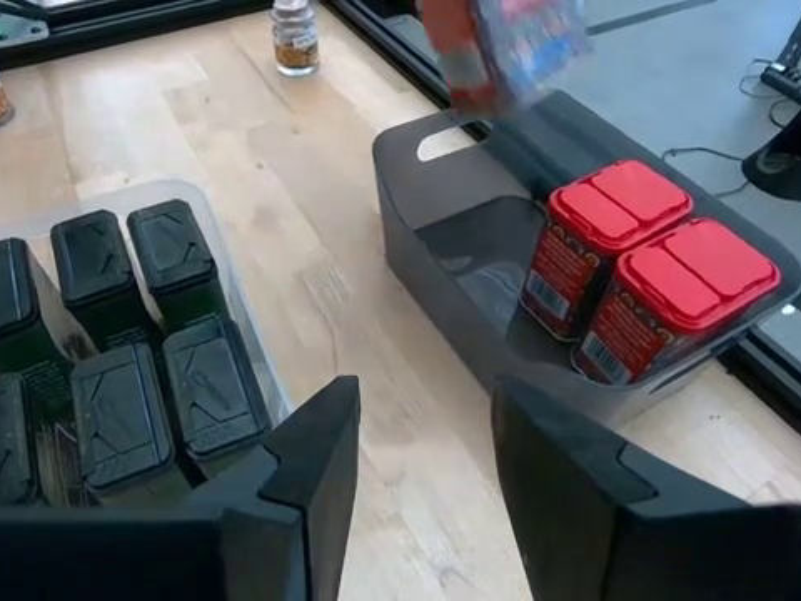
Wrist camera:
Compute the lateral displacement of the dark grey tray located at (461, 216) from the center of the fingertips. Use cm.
5.3 centimetres right
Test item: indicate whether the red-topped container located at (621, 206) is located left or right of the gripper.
right
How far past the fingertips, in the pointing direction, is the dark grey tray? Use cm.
roughly 29.0 centimetres
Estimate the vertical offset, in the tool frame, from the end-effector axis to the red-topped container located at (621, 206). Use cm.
0.6 centimetres up
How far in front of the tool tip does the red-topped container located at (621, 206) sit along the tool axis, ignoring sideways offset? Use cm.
roughly 17.3 centimetres
